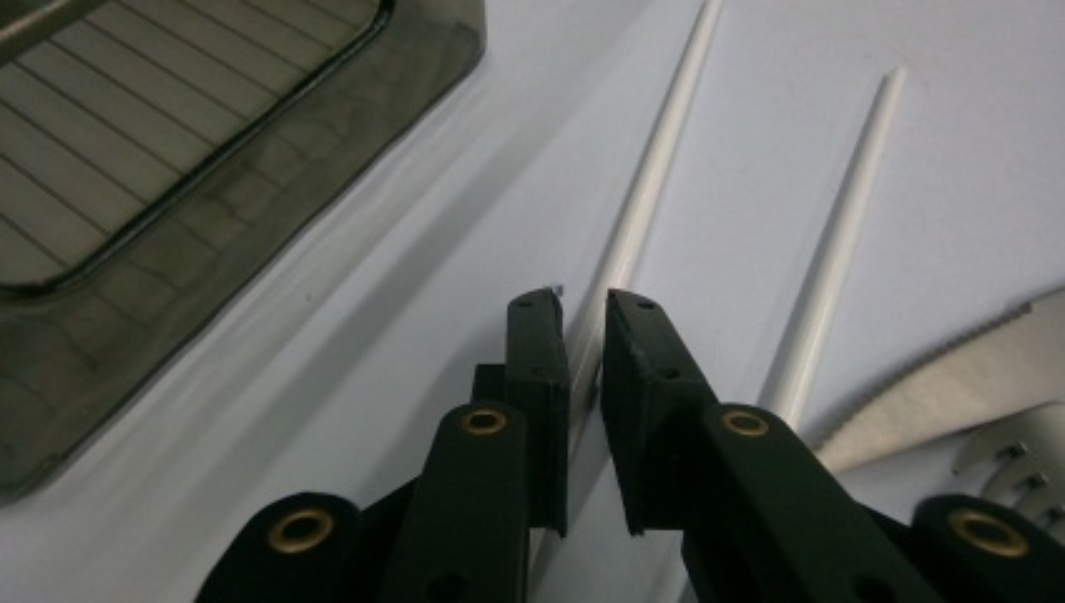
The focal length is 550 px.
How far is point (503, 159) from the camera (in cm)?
13.9
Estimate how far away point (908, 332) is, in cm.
12.1
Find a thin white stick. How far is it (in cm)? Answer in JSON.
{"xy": [784, 400], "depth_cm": 11.4}
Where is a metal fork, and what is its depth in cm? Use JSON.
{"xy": [1023, 440], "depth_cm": 10.9}
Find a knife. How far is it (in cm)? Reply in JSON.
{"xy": [993, 373], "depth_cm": 11.7}
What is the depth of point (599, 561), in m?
0.10
